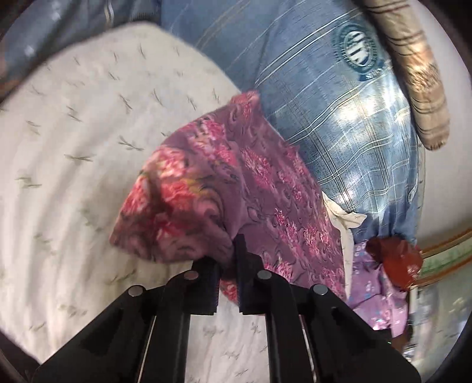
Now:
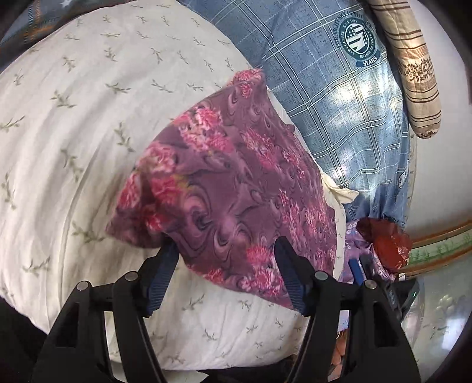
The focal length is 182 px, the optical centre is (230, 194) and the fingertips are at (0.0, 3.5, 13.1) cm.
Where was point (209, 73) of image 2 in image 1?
[192, 111]
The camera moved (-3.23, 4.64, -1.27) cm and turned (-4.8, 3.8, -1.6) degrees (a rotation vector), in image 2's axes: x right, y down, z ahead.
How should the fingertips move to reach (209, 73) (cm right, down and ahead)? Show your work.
Same point in image 1: (192, 111)
Lens distortion: noticeable, but triangulation still works here
Corrected for the turn = (192, 111) rotated by (4.8, -3.8, 1.6) degrees = (180, 89)
Disparity in x = 180 - 209 = -29 px
Pixels from centre = 180 - 230 = -50 px
Depth = (focal length * move right - pixels from centre * move ahead) / disparity = (182 * (-3.23) - (-50) * (-1.27)) / (-29) = (-587.86 - 63.5) / (-29) = -651.36 / (-29) = 22.5 cm
Right of the camera ~ -3.3 cm
Down from the camera ~ -18.0 cm
Offset = (right, down, depth) - fingertips = (-3.3, -18.0, 22.5) - (0.0, 3.5, 13.1) = (-3.3, -21.5, 9.4) cm
Between the fingers? no
